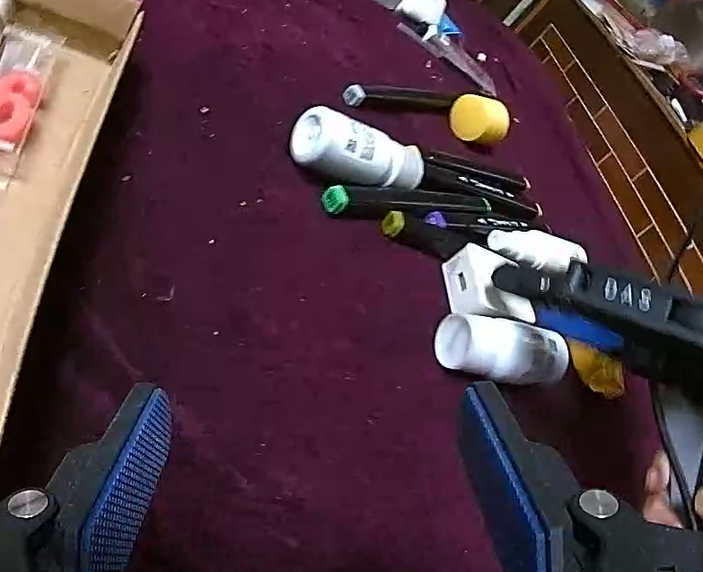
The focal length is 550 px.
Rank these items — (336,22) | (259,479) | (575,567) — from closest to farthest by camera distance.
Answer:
(575,567) → (259,479) → (336,22)

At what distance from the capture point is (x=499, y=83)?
588 millimetres

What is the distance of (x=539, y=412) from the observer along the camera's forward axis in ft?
1.018

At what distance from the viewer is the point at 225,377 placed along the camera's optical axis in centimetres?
20.5

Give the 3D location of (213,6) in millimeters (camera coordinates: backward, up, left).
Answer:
(-339, 193, 94)

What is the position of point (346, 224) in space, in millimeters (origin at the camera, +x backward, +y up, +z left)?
(-297, 33, 3)

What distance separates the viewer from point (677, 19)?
1172 mm

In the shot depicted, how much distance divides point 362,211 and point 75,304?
0.166m

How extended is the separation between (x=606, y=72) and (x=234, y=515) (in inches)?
51.51

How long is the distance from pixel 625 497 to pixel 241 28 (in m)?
0.413

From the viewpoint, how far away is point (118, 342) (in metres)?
0.185

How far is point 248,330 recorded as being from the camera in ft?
0.734

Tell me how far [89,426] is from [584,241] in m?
0.457

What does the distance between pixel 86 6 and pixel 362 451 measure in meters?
0.245

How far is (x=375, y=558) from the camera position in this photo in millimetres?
200

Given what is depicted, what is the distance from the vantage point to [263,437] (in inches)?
7.93

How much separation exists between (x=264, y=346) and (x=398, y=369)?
7.2 cm

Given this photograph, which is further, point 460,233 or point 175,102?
point 460,233

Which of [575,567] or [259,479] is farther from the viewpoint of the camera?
[259,479]

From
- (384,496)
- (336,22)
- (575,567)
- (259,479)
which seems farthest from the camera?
(336,22)

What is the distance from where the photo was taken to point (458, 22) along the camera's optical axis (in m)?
0.628

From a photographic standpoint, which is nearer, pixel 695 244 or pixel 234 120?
pixel 234 120

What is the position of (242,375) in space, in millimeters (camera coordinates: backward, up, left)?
(-210, -35, 42)
